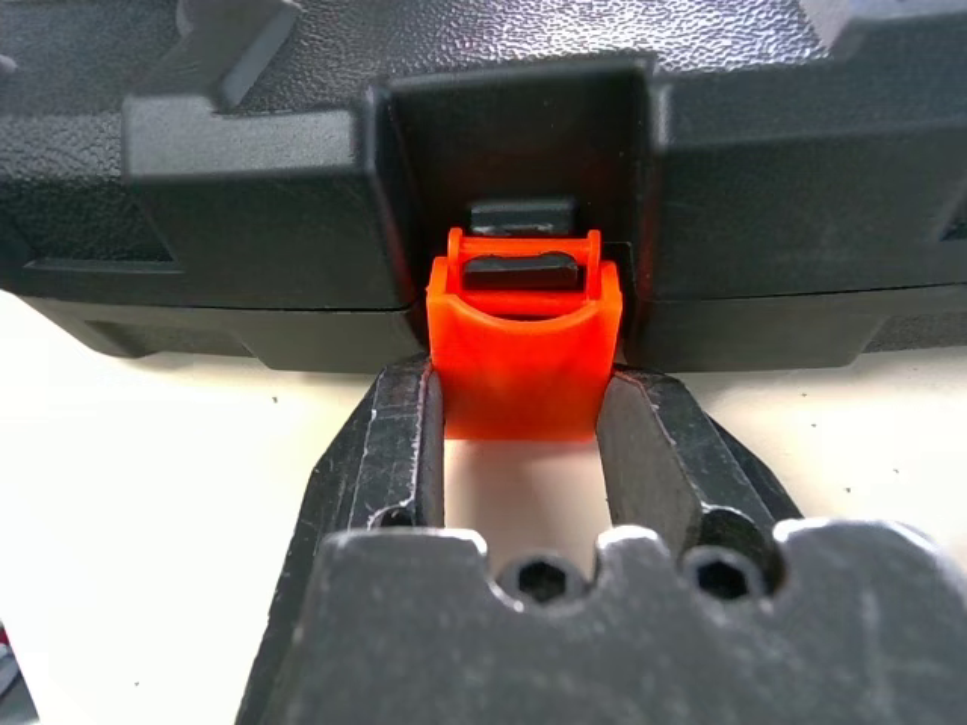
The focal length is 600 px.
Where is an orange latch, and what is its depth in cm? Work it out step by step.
Pixel: (522, 355)
Edge pixels: (429, 334), (616, 336)
Apparent span = √((616 - 429)² + (336 - 334)²) = 187 px
True span ≈ 2.8 cm
Distance from the camera = focal length · true span / apparent span = 600 · 2.8 / 187 = 9.0 cm
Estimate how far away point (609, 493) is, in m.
0.093
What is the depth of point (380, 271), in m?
0.089
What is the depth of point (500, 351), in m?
0.093
